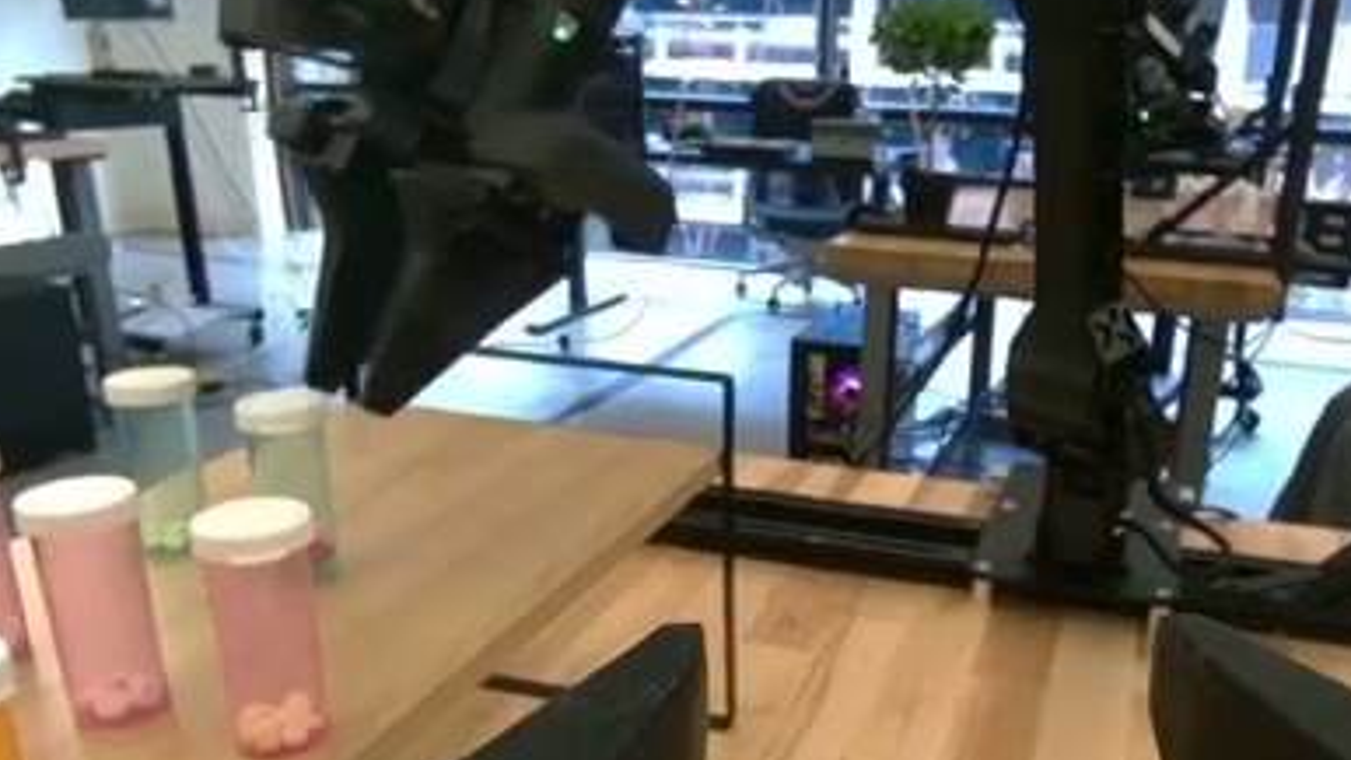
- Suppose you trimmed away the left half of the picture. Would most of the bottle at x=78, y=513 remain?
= no
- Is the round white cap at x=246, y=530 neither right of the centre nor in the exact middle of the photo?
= yes
